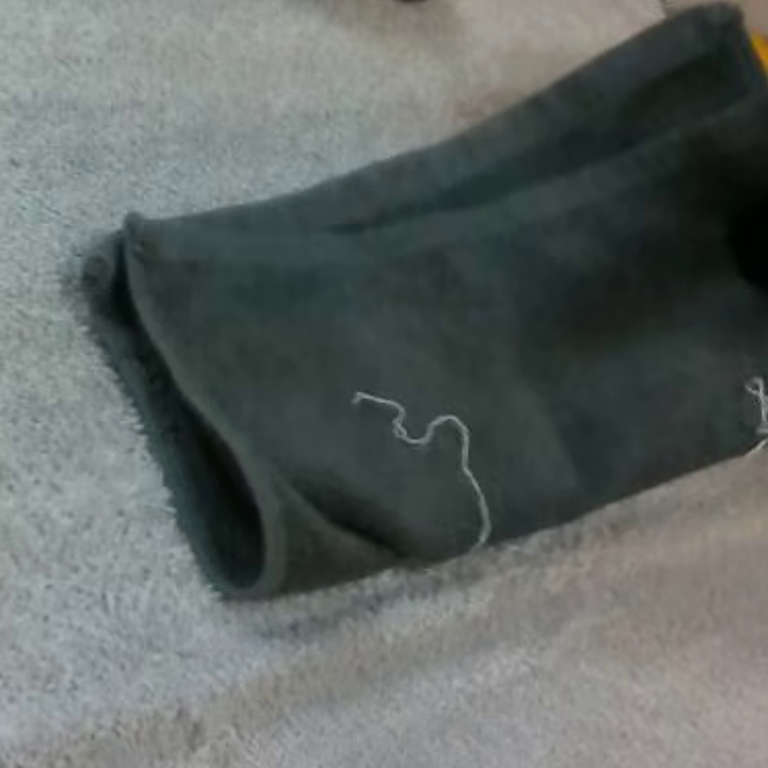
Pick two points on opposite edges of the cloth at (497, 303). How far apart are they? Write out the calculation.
Real span ≈ 13.9 cm
Opposite edges: (439, 145), (575, 515)
Span in pixels = √((575 - 439)² + (515 - 145)²) = 394 px
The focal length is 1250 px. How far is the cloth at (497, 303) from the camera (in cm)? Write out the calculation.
Depth = focal length · real span / span in pixels = 1250 · 13.9 / 394 = 44.1 cm
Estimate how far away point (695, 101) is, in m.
0.46
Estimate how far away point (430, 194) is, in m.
0.44
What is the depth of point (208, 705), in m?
0.33
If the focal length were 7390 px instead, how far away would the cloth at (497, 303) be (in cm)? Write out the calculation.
Depth = focal length · real span / span in pixels = 7390 · 13.9 / 394 = 260.7 cm
